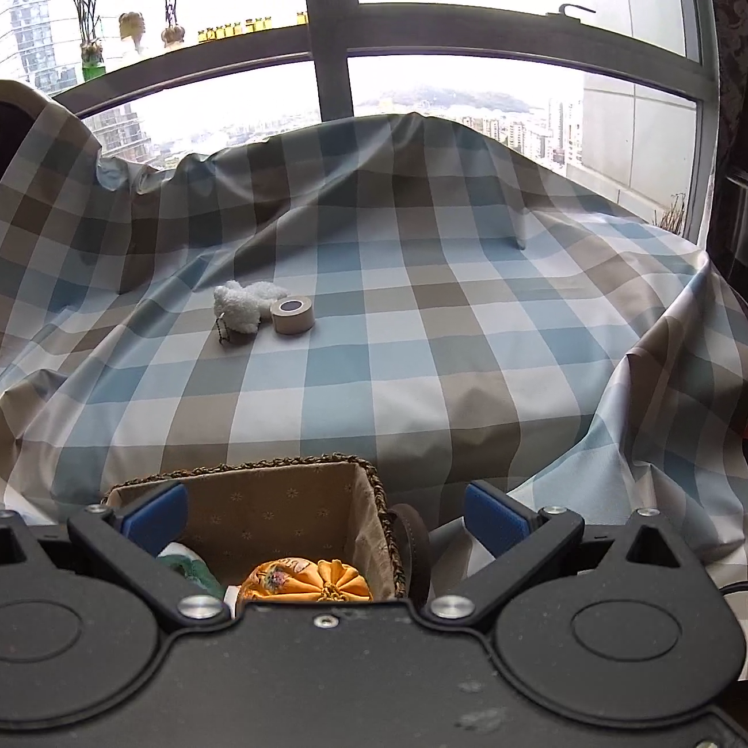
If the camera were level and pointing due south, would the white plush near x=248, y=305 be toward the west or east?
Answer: east
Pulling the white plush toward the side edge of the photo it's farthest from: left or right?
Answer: right
